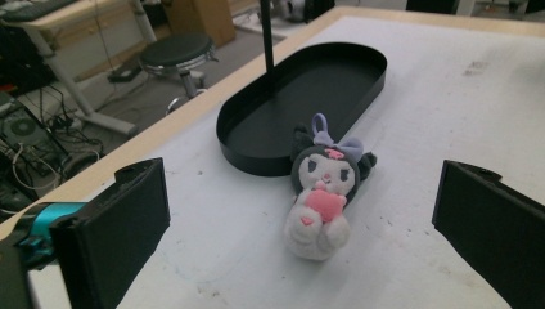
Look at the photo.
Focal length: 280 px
depth from camera for point (467, 295)
=> Approximately 20.0 centimetres
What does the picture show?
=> A small plush character sits on a table beside an oval tray, with gripper fingers at both sides and a stool in the background.
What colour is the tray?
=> Black
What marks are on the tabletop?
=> It has some faint dark smudges and scuffs.
Depth check: is point (67, 49) in front of the toy at (323, 193) from the camera's point of view?
=> No
